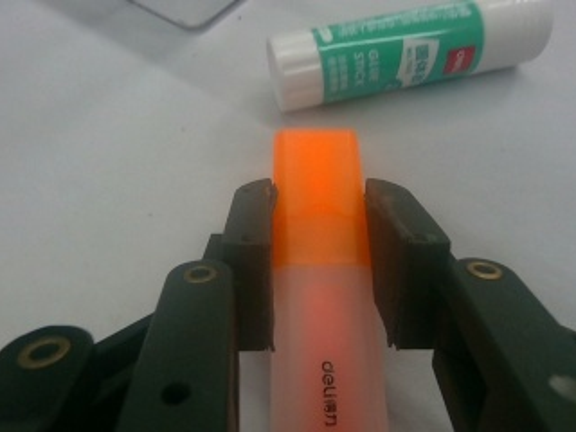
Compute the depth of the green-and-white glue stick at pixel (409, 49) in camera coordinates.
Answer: approx. 13.0 cm
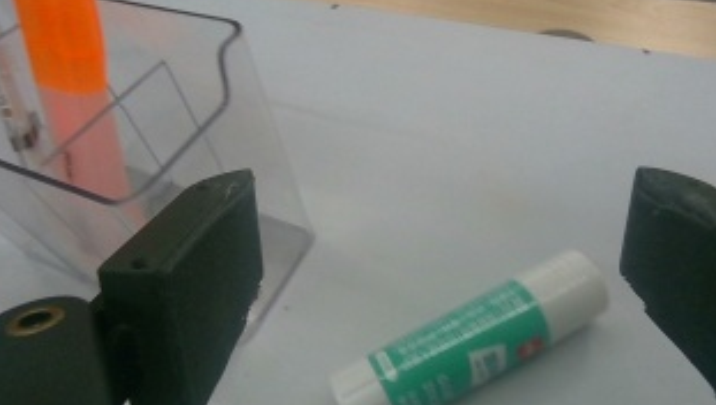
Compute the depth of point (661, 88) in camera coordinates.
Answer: approx. 25.3 cm
